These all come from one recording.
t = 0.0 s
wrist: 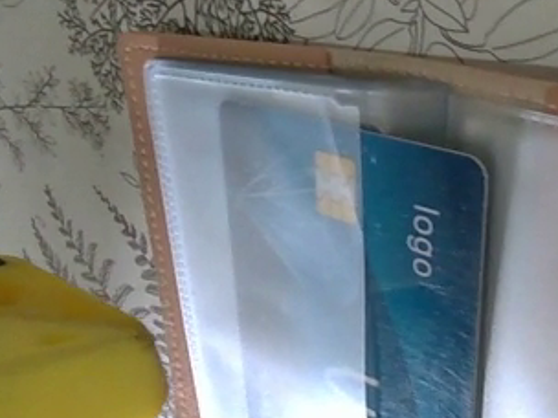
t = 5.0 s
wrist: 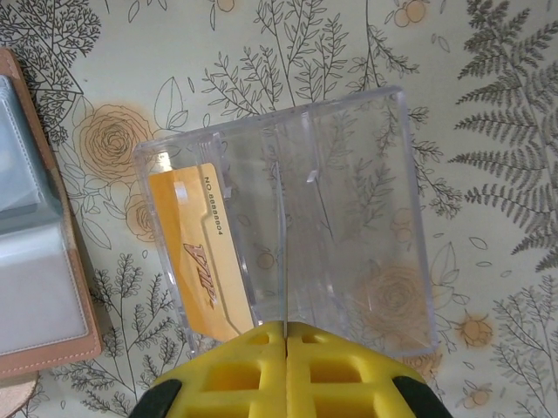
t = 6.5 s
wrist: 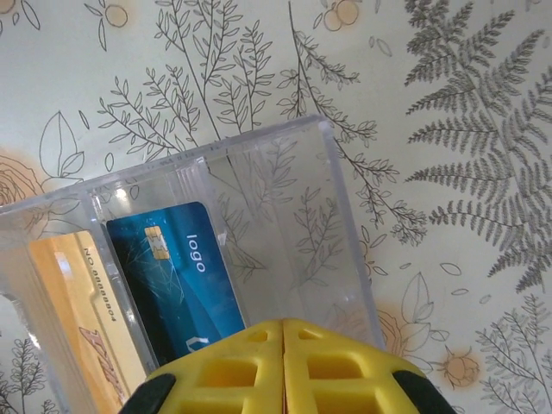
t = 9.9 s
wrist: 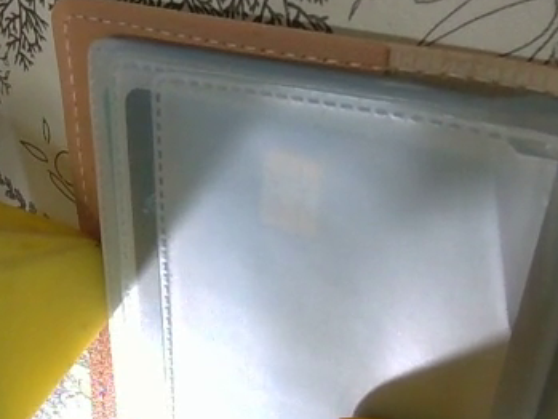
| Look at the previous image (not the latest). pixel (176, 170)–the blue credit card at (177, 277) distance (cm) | 5.1 |
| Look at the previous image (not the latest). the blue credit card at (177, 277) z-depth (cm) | 10.4 |
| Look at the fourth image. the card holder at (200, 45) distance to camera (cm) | 9.4 |
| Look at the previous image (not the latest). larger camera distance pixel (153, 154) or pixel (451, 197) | pixel (451, 197) |
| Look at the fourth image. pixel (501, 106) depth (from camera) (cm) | 7.2 |
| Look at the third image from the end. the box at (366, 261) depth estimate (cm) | 19.1 |
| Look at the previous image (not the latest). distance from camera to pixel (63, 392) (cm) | 14.1 |
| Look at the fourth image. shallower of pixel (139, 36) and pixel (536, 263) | pixel (536, 263) |
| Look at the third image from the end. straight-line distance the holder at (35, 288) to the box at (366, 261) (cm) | 17.6 |
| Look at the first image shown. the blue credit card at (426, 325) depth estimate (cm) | 11.3 |
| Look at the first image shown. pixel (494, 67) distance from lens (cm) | 10.2 |
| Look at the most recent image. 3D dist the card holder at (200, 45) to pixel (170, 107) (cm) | 1.1 |
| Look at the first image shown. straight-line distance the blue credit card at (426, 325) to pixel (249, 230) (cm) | 4.5 |
